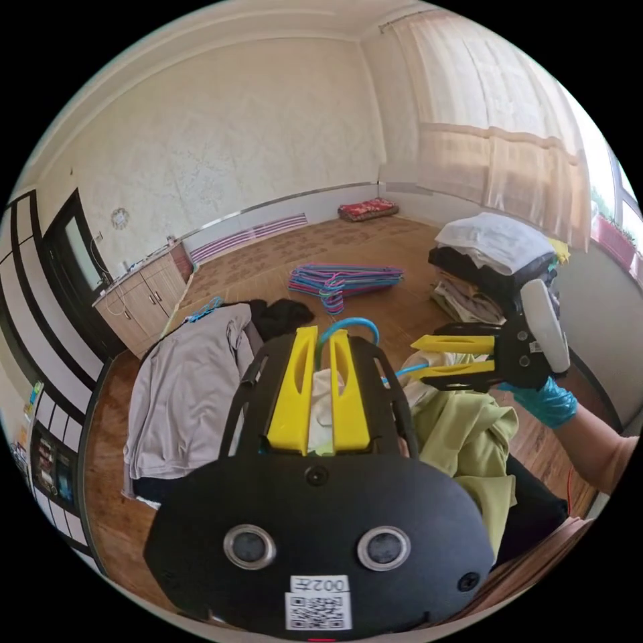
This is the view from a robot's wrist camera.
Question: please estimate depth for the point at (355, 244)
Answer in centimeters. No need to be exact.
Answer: I'd say 116 centimeters.

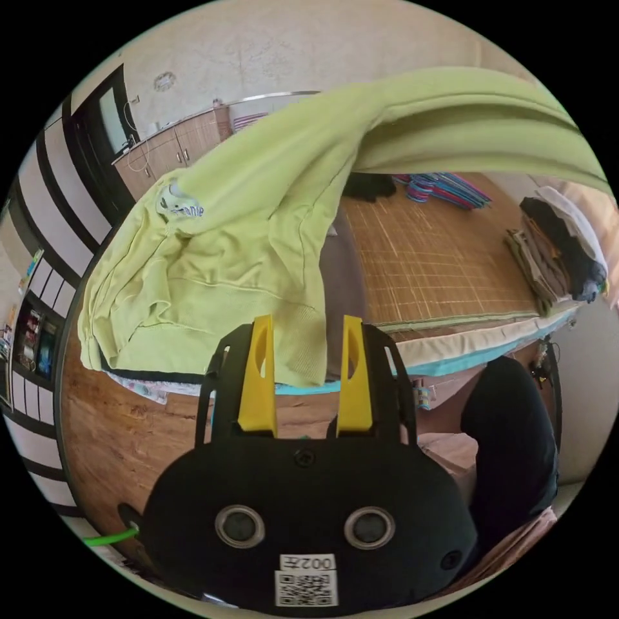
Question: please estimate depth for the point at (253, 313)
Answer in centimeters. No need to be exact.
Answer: I'd say 20 centimeters.

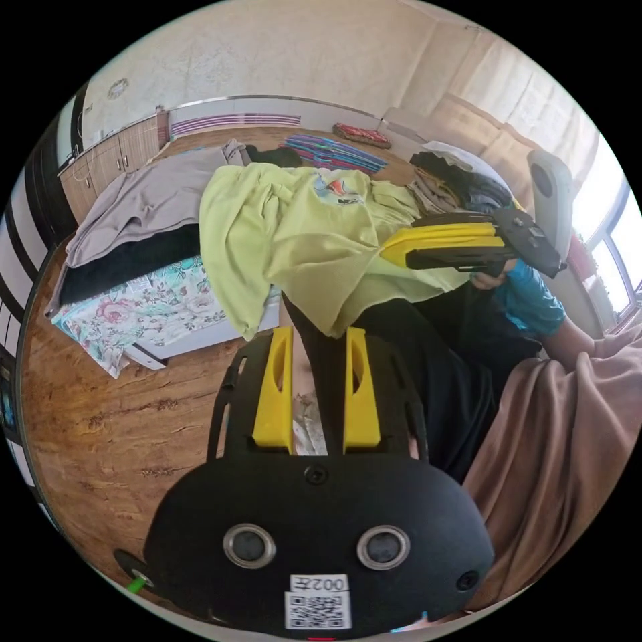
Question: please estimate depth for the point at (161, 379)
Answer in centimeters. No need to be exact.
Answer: I'd say 59 centimeters.

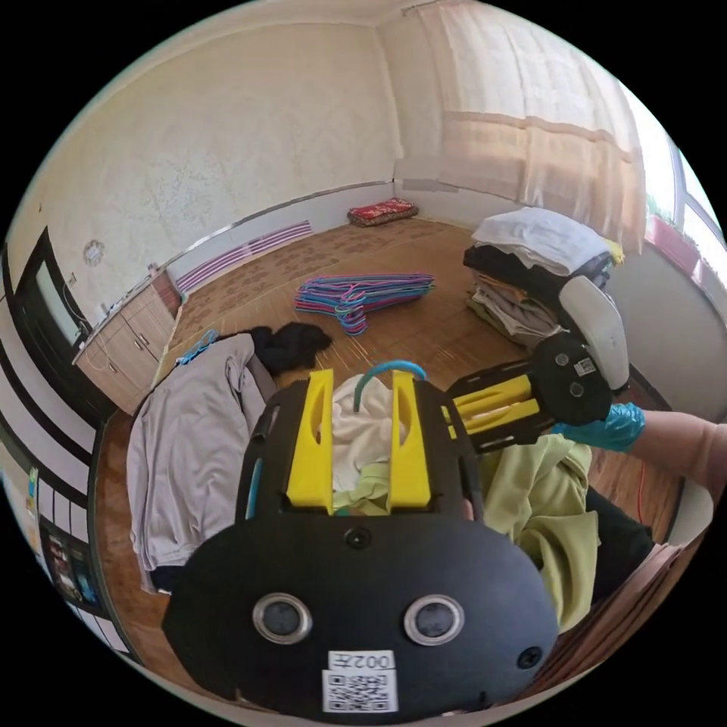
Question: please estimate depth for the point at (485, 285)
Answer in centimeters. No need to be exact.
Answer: I'd say 51 centimeters.

